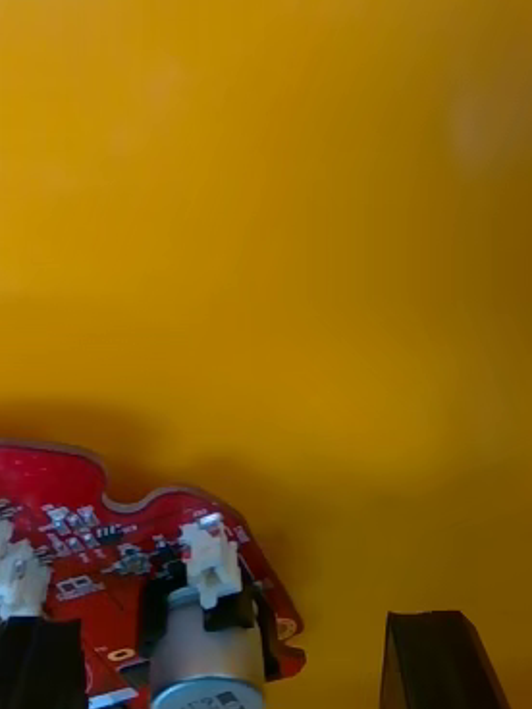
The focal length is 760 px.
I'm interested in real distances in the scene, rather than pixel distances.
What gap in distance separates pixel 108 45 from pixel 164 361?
0.143ft

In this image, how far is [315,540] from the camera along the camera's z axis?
0.125m

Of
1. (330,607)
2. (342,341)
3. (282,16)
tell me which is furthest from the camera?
(330,607)

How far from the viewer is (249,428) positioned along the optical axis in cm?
11.4

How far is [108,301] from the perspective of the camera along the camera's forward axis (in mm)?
103

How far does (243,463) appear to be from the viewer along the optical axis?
0.117 m

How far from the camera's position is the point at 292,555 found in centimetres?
12.7

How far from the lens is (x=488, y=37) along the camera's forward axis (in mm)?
88

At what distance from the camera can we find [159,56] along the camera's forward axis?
0.087 m

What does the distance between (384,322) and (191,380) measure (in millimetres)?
29

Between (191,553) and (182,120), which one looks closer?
(182,120)

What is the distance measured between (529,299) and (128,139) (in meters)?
0.058

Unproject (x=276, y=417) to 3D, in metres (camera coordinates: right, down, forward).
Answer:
(0.002, 0.009, 0.113)

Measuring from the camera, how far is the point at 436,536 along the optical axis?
0.413ft

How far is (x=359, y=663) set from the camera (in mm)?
139

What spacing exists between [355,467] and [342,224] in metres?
0.039

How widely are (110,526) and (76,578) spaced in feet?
0.038

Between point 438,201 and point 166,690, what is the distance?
0.257 feet

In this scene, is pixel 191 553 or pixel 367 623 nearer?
pixel 191 553

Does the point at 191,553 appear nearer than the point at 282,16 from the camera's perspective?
No

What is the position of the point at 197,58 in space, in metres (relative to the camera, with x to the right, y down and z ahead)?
(-0.008, -0.035, 0.088)

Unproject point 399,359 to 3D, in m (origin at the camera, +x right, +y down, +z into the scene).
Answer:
(0.019, 0.001, 0.109)

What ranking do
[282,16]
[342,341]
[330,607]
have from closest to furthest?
[282,16] → [342,341] → [330,607]
